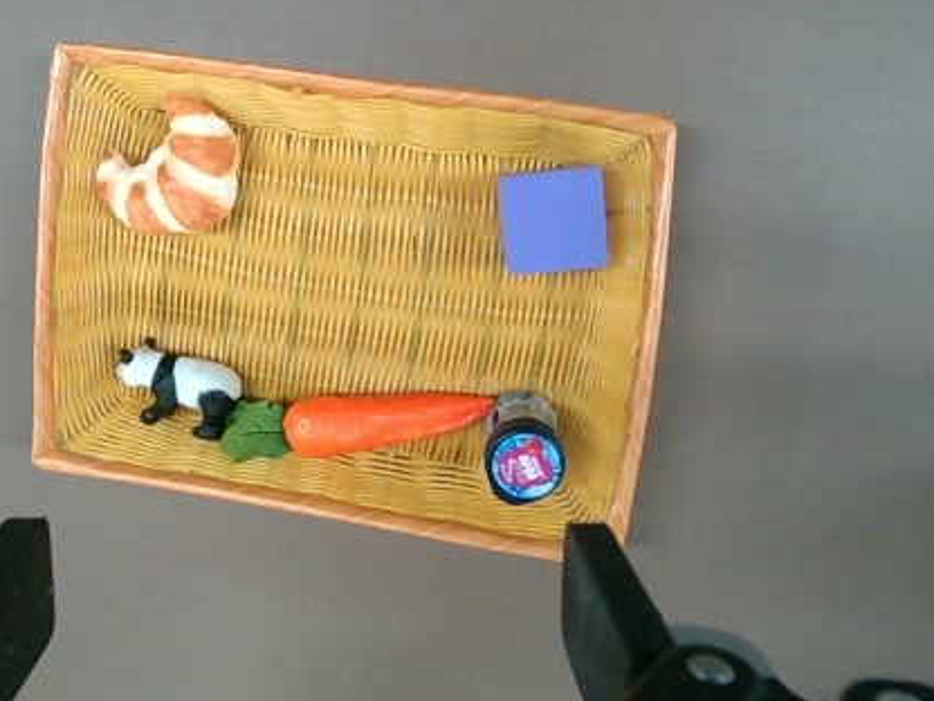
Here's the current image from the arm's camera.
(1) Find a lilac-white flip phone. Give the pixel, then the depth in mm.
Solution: lilac-white flip phone not visible
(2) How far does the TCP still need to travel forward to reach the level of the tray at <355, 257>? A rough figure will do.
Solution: 444mm
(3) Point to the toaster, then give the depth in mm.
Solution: not found
